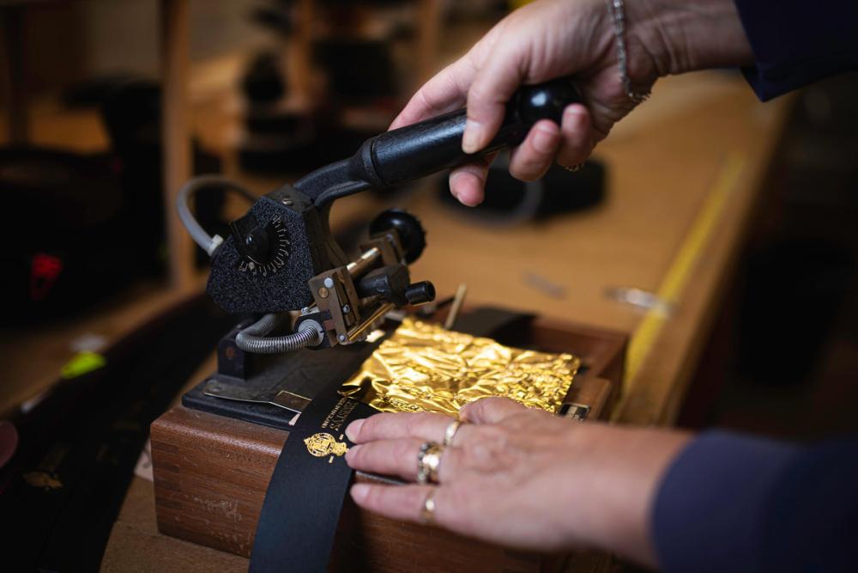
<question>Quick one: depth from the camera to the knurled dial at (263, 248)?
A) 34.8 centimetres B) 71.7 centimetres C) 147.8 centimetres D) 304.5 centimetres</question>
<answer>B</answer>
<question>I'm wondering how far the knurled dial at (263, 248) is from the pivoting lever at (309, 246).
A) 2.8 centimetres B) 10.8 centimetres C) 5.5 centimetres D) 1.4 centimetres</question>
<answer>A</answer>
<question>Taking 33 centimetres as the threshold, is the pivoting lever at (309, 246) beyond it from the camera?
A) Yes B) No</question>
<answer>A</answer>
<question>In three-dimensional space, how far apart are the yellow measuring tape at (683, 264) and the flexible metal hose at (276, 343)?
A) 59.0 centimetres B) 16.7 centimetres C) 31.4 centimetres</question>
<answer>A</answer>
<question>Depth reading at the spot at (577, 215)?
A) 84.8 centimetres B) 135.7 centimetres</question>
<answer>B</answer>
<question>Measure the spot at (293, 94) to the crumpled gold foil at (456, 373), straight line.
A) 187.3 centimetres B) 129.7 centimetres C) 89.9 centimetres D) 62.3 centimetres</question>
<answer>C</answer>
